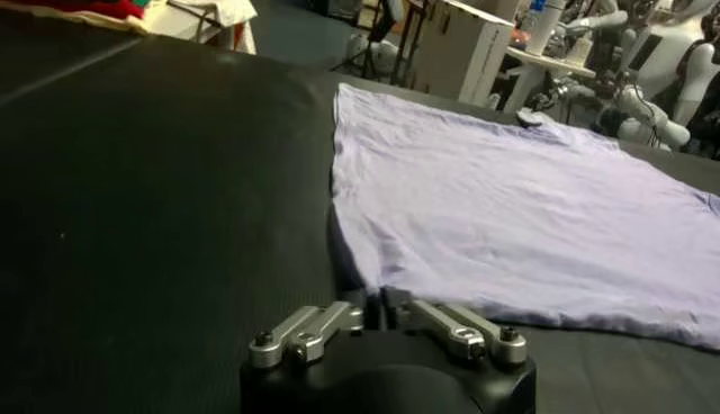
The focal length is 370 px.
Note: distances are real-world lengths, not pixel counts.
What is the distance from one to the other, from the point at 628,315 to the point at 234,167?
334 mm

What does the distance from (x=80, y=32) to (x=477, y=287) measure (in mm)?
602

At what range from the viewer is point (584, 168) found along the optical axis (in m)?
0.521

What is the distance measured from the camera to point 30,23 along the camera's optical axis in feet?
1.599

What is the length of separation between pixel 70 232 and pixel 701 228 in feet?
2.071

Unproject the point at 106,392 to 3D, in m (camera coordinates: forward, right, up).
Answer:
(0.158, -0.110, -0.079)

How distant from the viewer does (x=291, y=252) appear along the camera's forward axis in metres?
0.254

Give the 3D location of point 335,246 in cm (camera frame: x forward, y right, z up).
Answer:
(26.9, -1.8, -2.8)

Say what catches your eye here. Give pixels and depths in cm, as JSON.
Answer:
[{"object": "T-shirt", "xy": [506, 214], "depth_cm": 36.1}]

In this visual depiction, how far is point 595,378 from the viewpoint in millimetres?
228

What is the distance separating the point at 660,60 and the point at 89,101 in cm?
221.5

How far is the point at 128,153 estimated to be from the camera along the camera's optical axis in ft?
0.997

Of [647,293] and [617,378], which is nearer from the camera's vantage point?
[617,378]

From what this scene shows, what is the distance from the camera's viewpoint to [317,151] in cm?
38.2

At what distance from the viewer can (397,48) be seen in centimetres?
367.4

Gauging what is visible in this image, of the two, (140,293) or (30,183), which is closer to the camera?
(140,293)

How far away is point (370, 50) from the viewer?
3.414 meters

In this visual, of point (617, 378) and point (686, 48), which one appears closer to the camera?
point (617, 378)
